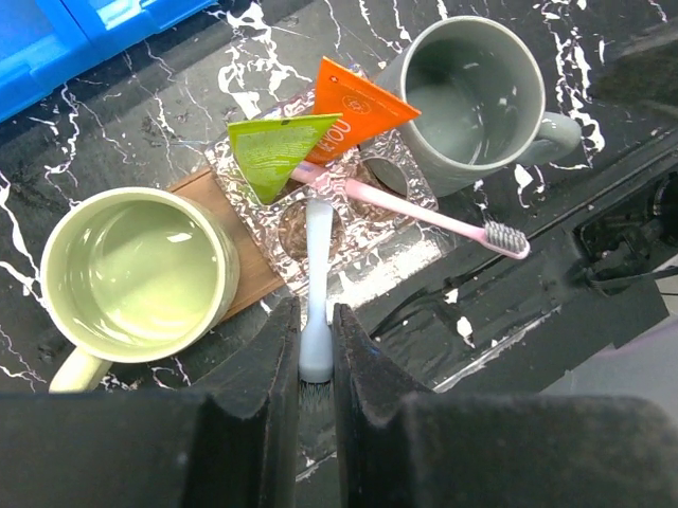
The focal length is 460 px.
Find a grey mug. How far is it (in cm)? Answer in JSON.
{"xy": [464, 74], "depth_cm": 32.4}
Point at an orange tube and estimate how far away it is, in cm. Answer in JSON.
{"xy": [376, 111], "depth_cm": 20.5}
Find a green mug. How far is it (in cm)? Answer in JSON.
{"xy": [139, 258], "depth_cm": 30.9}
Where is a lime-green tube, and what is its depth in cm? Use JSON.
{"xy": [273, 143], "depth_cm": 20.4}
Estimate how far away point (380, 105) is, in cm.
19.8
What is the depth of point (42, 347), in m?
0.33
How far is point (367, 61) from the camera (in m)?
0.37
